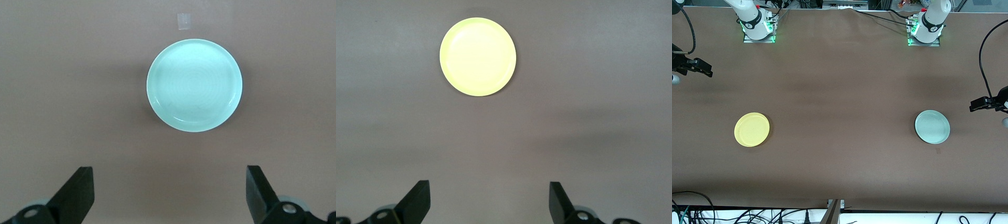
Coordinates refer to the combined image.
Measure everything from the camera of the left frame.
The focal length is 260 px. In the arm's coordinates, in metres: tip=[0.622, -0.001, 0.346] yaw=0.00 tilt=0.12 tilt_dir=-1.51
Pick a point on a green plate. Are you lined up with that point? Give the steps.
Green plate: at (195, 85)
Where the gripper would land: (179, 68)
Error right in the image ≈ 0.030 m
Error up in the image ≈ -0.035 m
Image right, in the arm's axes = (cos(yaw), sin(yaw)) = (cos(0.00), sin(0.00)) = (1.000, 0.000)
Image up, in the arm's axes = (-sin(yaw), cos(yaw)) = (0.000, 1.000)
Move = error right · image right + error up · image up = 0.030 · (1.000, 0.000) + (-0.035) · (0.000, 1.000) = (0.030, -0.035) m
Target = tip + move = (0.622, -0.001) + (0.030, -0.035) = (0.652, -0.036) m
Distance to move = √(0.030² + (-0.035)²) = 0.046 m
Lined up (within 0.02 m)? 0.046 ≥ 0.02, so no
